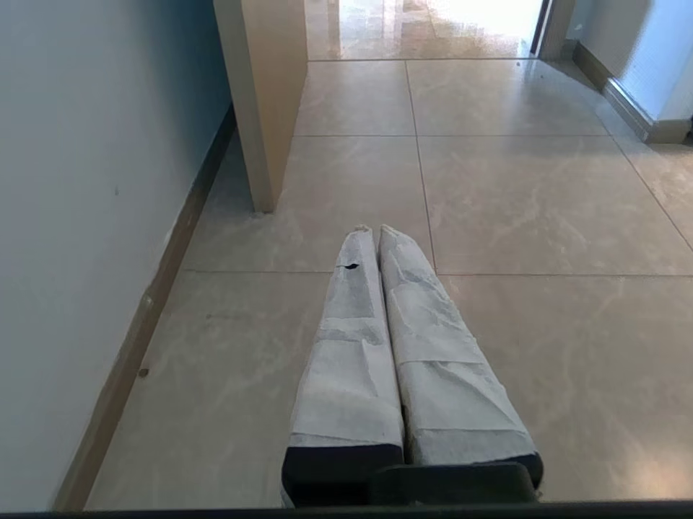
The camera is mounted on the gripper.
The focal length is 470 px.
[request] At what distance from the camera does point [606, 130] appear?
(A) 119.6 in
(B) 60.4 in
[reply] B
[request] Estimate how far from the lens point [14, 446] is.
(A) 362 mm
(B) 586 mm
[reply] B
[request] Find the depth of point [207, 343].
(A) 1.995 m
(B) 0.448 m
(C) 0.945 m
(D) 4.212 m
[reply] C
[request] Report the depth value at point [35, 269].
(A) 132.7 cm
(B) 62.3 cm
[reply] B
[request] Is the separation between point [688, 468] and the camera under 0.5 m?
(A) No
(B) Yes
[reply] A
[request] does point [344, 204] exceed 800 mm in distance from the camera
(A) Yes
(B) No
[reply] A
